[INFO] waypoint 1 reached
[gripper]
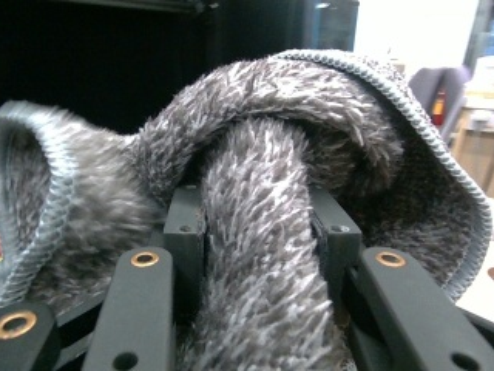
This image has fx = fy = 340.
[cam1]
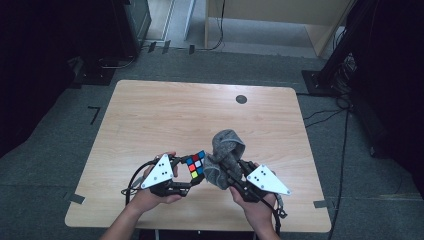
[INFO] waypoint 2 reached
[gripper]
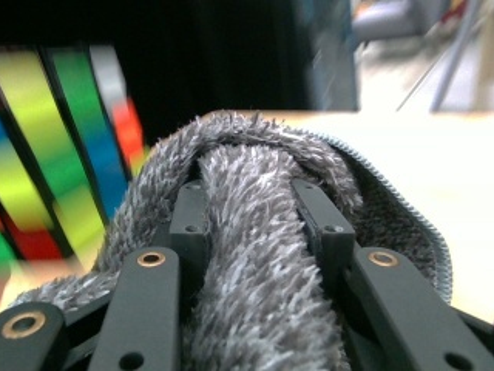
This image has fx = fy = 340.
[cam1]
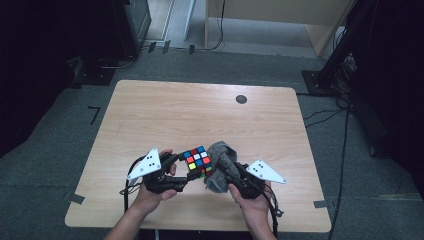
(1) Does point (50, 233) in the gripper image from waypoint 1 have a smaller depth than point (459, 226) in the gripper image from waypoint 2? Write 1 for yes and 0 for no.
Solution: 1
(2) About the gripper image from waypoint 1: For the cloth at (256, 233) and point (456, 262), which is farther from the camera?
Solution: point (456, 262)
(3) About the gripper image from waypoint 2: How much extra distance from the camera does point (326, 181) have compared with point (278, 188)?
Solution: 2.7 cm
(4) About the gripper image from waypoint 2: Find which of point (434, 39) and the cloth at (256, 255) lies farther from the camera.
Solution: point (434, 39)
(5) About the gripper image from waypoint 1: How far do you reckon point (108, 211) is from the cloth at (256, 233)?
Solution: 4.3 cm
